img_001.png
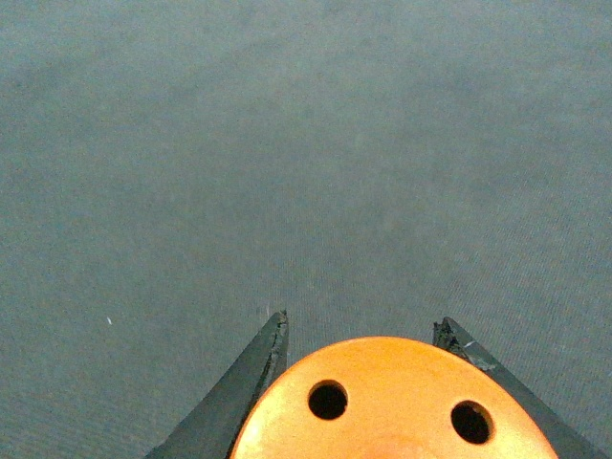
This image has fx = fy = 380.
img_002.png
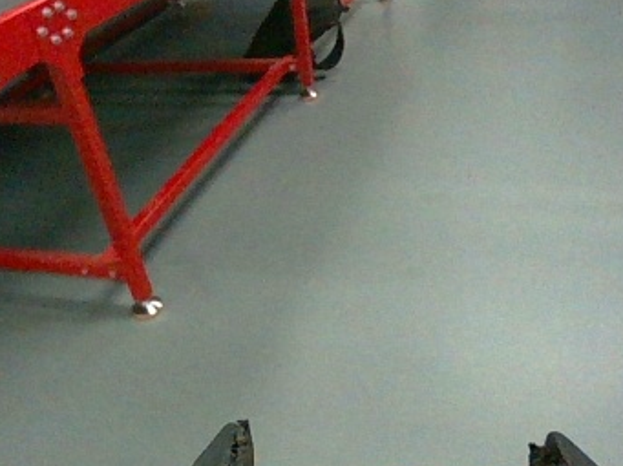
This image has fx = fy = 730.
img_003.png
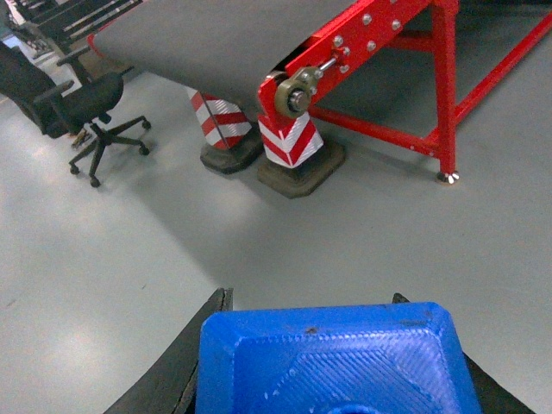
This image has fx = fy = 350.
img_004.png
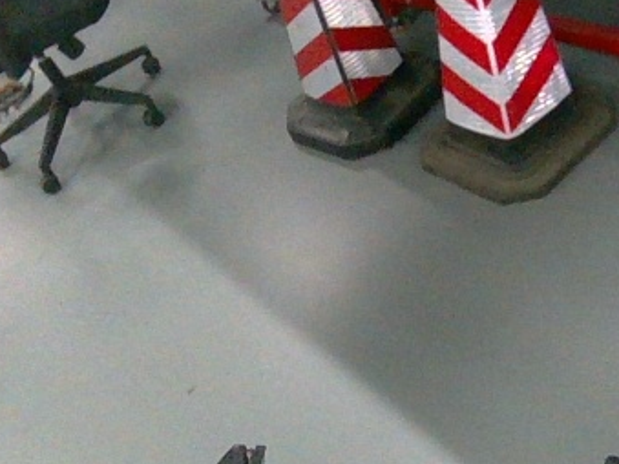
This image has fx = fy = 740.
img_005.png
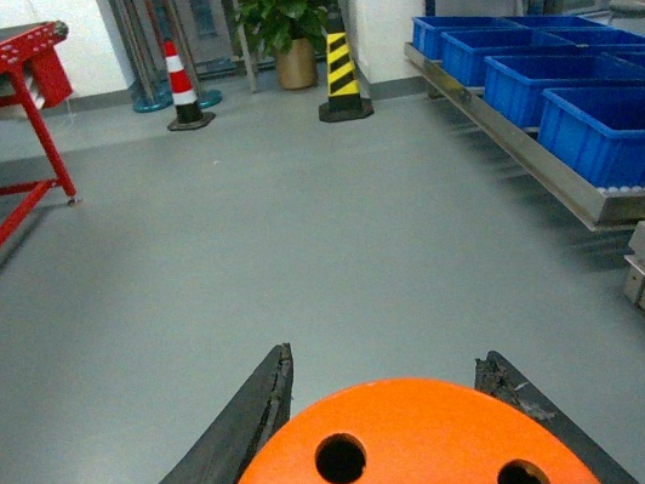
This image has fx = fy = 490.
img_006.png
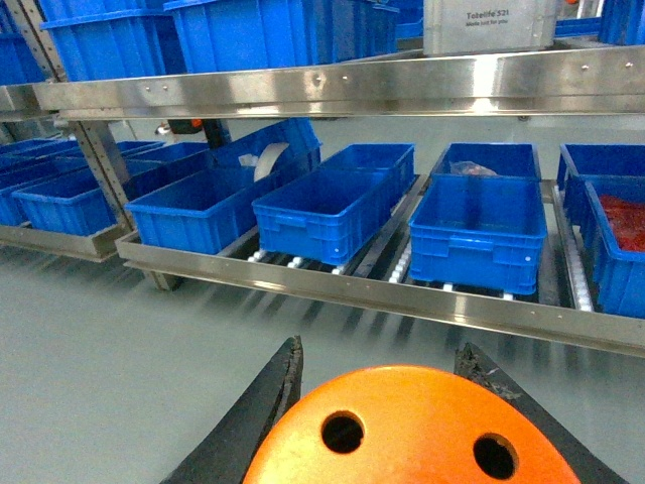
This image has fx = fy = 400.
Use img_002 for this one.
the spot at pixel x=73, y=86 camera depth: 149.9 cm
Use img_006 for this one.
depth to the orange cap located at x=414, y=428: 6.3 cm
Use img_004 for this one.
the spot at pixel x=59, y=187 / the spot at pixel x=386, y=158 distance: 106.7 cm
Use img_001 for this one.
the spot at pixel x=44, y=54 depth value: 50.6 cm
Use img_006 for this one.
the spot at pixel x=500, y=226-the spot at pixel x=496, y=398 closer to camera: the spot at pixel x=496, y=398
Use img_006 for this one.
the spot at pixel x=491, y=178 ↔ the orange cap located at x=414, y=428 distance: 138.1 cm
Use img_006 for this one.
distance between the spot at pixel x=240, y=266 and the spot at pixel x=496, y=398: 124.2 cm
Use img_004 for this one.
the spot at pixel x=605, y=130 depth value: 155.4 cm
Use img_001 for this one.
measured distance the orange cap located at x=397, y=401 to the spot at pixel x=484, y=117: 35.1 cm
